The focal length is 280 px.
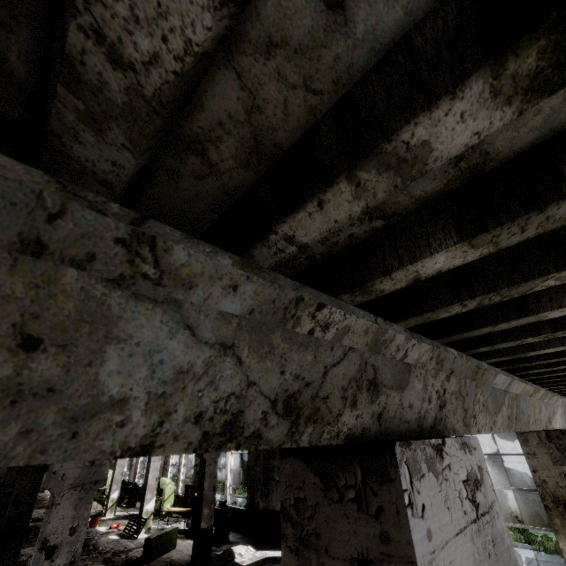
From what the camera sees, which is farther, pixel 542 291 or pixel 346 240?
pixel 542 291

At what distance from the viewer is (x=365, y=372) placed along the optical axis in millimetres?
1024

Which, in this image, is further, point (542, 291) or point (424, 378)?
point (542, 291)

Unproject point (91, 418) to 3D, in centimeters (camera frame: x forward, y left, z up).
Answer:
(50, 34, -24)

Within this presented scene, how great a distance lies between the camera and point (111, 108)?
20.4 inches

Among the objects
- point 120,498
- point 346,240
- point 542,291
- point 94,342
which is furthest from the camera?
point 120,498

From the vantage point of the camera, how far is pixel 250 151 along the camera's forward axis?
792mm

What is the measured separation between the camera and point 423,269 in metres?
1.07

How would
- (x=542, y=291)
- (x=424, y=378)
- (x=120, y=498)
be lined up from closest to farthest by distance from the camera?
1. (x=424, y=378)
2. (x=542, y=291)
3. (x=120, y=498)

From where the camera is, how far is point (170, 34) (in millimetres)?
428

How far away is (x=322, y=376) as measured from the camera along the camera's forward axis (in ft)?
2.88

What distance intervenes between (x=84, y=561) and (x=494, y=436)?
20.0 metres

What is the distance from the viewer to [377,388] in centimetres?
107

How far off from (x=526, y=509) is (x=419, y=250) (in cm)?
2038

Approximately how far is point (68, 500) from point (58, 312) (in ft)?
20.2

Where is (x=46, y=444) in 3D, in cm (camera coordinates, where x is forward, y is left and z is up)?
(46, 38, -26)

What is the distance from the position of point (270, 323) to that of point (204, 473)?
13807mm

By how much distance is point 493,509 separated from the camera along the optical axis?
3.96ft

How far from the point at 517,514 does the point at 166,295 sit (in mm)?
21125

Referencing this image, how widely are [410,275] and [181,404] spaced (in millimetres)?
923

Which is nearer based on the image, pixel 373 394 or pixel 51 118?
pixel 51 118

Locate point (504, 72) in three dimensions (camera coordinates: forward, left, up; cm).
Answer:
(49, -38, 36)

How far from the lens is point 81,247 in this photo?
478mm
